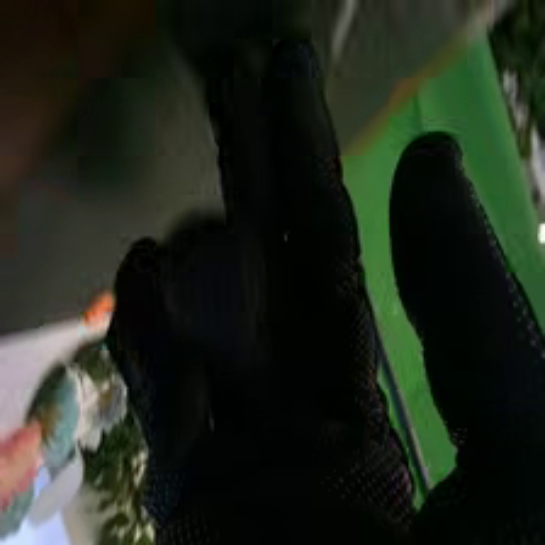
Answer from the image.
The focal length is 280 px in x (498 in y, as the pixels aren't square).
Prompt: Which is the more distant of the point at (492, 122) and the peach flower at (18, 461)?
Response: point at (492, 122)

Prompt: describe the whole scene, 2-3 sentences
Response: Black textured fingers fill much of the view and hide what's behind them. A bright green surface is on the right and a dim grey one is at the upper left. Blurry pastel flowers and green leaves show at the lower left, with more foliage at the top right.

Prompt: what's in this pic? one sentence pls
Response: A close-up of dark, textured finger-like shapes in front of a bright green surface and a grey one, with blurry flowers and leaves at the lower left.

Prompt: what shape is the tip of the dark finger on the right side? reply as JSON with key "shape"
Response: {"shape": "rounded"}

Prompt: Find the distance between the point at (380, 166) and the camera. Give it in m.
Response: 1.27

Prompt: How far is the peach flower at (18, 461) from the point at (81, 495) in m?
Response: 3.04

